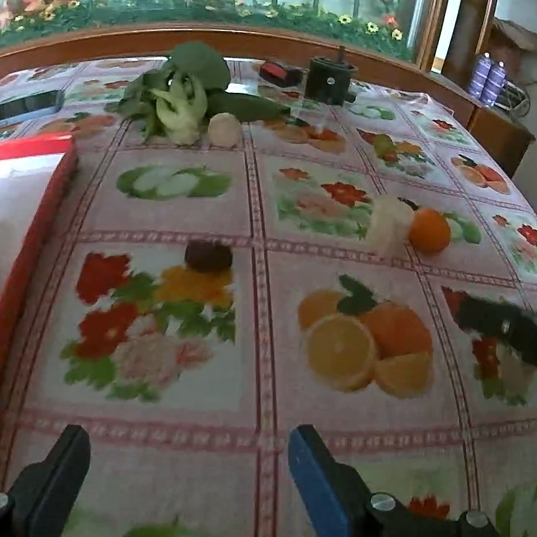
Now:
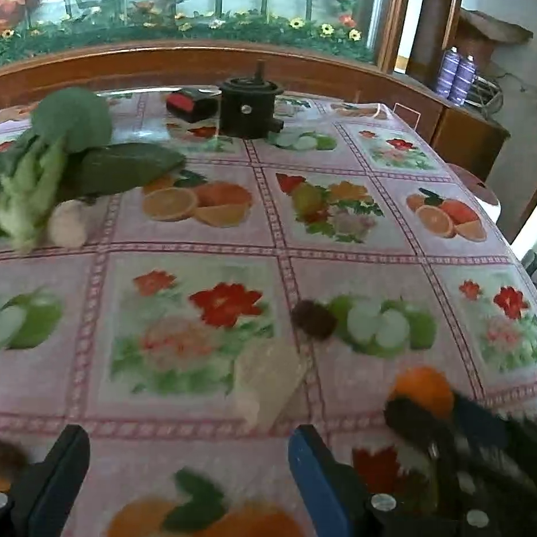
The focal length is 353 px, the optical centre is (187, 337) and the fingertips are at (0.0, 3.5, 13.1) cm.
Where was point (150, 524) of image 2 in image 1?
[329, 308]
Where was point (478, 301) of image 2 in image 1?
[506, 228]
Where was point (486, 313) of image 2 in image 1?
[513, 236]
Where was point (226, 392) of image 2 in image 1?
[360, 238]
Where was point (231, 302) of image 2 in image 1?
[347, 193]
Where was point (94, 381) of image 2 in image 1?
[268, 219]
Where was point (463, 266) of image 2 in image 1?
[494, 206]
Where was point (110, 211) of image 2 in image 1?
[244, 131]
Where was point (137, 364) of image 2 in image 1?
[297, 214]
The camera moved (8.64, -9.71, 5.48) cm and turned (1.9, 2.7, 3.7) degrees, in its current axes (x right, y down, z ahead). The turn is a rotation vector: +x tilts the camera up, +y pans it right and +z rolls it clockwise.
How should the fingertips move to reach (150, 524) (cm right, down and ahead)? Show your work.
In image 1: (329, 308)
Lens distortion: too large to triangulate
Estimated depth ≈ 13.7 cm
Right of the camera ≈ -1.6 cm
Down from the camera ≈ 8.1 cm
From the fingertips = (right, down, depth) − fingertips = (-1.6, 8.1, 13.7) − (0.0, 3.5, 13.1) = (-1.6, 4.6, 0.6) cm
Between the fingers? no
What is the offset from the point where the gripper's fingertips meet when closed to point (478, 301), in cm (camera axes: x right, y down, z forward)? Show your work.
In image 1: (506, 228)
Lens distortion: too large to triangulate
Estimated depth ≈ 20.0 cm
Right of the camera ≈ 22.2 cm
Down from the camera ≈ -2.7 cm
From the fingertips = (right, down, depth) − fingertips = (22.2, -2.7, 20.0) − (0.0, 3.5, 13.1) = (22.2, -6.2, 6.9) cm
Between the fingers? no
